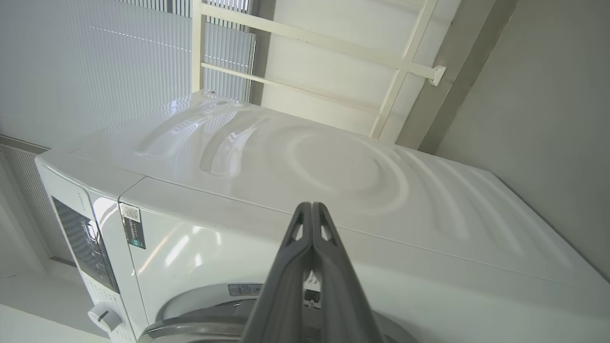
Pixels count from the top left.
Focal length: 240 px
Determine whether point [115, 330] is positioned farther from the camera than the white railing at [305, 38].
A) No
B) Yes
A
